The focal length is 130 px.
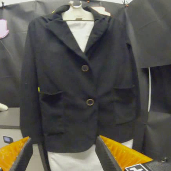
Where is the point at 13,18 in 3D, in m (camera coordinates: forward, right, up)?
(0.775, -0.567, 0.649)

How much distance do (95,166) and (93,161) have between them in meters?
0.031

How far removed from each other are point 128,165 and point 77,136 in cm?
32.2

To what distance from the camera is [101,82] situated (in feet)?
1.360

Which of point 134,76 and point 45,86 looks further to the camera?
point 134,76

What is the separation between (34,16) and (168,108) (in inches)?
52.54

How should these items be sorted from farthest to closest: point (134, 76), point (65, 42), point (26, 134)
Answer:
point (134, 76) > point (65, 42) > point (26, 134)

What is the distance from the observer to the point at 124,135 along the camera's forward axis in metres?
0.410

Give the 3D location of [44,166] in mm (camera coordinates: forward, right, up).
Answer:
(398, -156, -387)

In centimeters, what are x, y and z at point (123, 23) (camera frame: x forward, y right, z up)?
(98.3, 37.2, 64.5)

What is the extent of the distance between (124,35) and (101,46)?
0.137 meters

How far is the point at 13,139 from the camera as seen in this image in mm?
369

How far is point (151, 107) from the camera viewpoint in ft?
3.180

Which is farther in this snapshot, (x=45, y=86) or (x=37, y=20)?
(x=37, y=20)

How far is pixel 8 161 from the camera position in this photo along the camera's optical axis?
0.244ft

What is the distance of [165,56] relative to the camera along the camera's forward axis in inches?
27.63

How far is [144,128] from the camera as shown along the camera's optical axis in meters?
0.929

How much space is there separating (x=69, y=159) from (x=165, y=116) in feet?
2.663

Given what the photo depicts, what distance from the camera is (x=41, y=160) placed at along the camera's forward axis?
0.395 metres

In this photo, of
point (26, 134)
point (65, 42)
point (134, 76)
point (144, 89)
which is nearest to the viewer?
point (26, 134)

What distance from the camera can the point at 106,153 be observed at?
0.107m

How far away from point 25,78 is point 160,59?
831mm

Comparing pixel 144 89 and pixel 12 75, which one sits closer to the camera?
pixel 12 75
